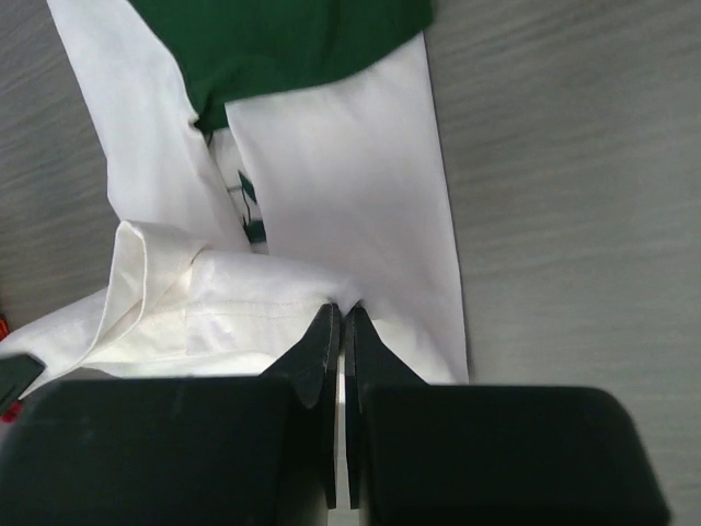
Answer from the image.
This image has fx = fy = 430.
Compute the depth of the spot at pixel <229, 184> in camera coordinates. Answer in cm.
29.3 centimeters.
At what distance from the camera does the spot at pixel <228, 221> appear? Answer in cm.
29.0 centimeters.
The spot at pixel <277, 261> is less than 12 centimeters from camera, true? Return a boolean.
False
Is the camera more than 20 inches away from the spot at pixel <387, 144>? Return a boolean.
False
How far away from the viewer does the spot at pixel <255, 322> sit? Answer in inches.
7.4 inches.
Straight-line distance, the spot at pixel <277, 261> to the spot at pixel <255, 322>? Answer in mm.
29 millimeters.
